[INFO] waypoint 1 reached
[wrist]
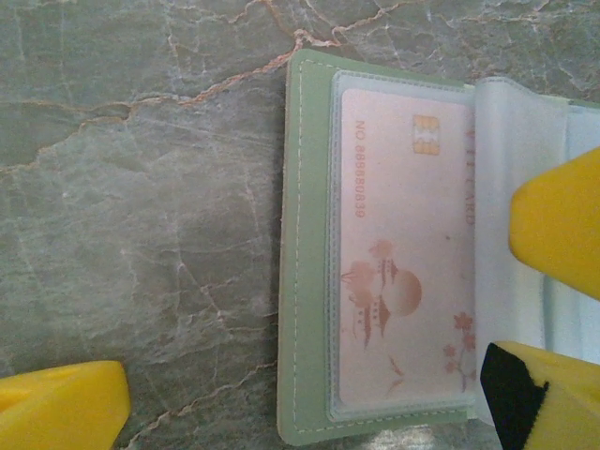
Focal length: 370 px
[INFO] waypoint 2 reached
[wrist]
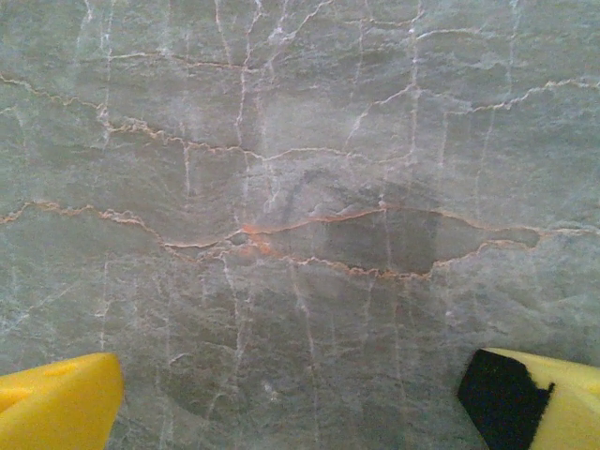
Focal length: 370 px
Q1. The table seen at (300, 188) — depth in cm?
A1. I'd estimate 9.9 cm.

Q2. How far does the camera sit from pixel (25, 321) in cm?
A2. Around 11.7 cm.

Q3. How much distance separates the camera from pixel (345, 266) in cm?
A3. 9.6 cm.

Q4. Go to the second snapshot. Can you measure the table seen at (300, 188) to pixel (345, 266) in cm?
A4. ~2.4 cm

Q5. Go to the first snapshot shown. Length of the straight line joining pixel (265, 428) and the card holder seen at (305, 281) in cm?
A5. That's roughly 4.3 cm.

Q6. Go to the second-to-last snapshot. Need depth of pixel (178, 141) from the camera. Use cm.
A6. The depth is 10.1 cm.

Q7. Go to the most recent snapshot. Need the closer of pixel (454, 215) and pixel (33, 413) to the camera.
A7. Pixel (33, 413) is nearer the lens.

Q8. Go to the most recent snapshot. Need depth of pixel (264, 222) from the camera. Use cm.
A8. About 10.1 cm from the camera.

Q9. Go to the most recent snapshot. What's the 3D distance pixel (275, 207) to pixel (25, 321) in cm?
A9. Around 9.0 cm, point to point.

